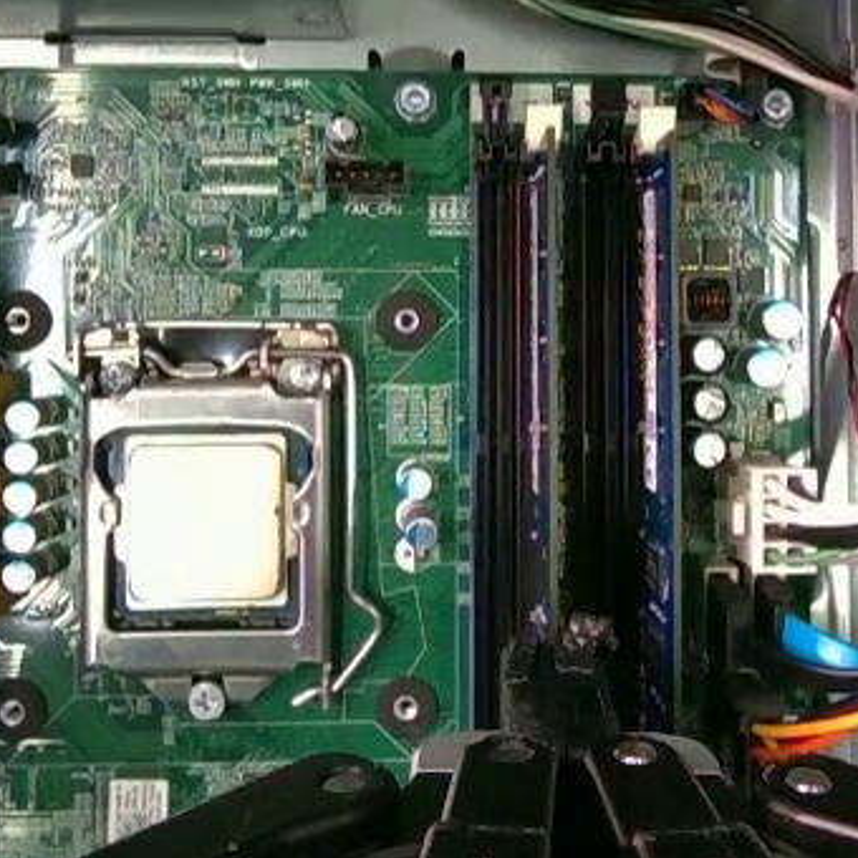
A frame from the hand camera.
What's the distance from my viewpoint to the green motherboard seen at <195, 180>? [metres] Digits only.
0.197
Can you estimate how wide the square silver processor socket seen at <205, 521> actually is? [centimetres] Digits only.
3.1
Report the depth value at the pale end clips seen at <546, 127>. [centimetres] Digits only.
17.7
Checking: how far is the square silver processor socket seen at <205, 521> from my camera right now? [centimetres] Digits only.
18.8
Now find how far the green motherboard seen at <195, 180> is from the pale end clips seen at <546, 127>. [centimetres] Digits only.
7.1
